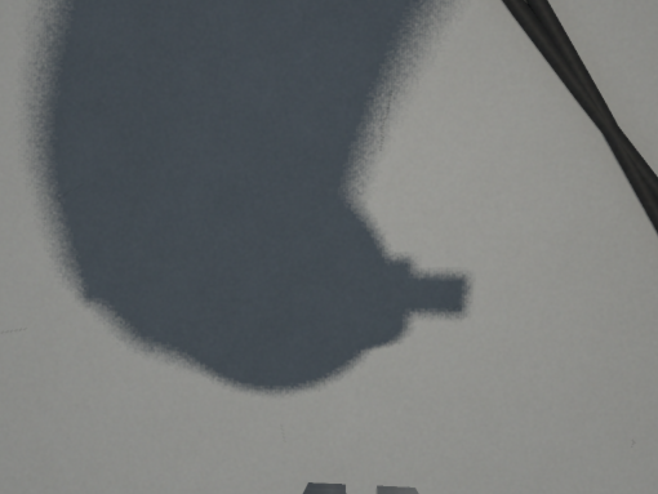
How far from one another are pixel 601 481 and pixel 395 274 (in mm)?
93

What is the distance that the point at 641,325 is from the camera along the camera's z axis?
213mm

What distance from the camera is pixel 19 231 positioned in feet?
0.660

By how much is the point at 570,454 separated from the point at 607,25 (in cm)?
12.3

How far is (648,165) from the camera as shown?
195 millimetres

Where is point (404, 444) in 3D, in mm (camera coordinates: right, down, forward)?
(22, 58, 225)

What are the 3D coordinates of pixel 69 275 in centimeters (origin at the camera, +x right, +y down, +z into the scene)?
(-7.1, 0.8, 20.5)

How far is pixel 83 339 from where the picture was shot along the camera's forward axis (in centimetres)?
21.2

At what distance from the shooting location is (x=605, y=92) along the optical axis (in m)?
0.191

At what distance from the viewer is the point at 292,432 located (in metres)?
0.223

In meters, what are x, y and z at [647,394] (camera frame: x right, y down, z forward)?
(0.091, 0.042, 0.220)

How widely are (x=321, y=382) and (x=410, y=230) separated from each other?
0.170ft

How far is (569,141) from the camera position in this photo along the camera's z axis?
0.195 meters

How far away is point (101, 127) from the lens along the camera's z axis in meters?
0.192

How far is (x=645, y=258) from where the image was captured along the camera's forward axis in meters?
0.206

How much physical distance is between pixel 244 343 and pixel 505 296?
0.074m
